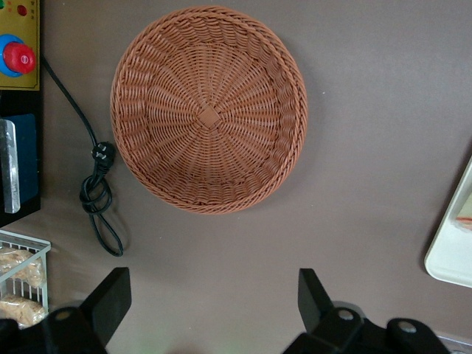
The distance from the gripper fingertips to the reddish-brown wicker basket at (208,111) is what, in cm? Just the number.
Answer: 32.6
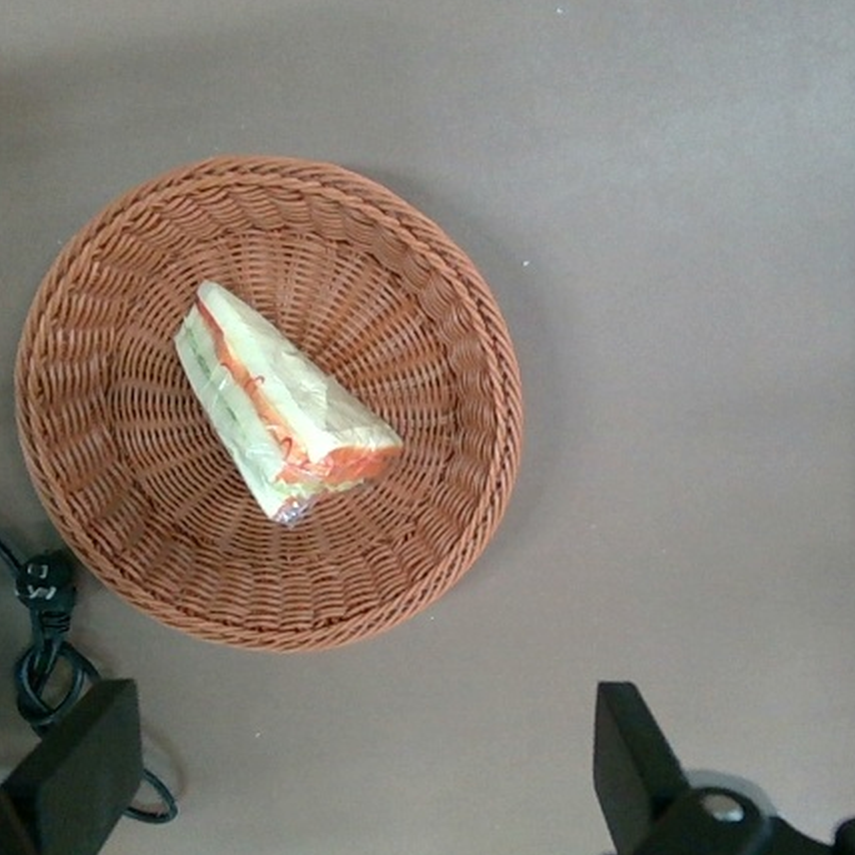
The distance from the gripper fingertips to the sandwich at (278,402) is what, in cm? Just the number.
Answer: 24.8
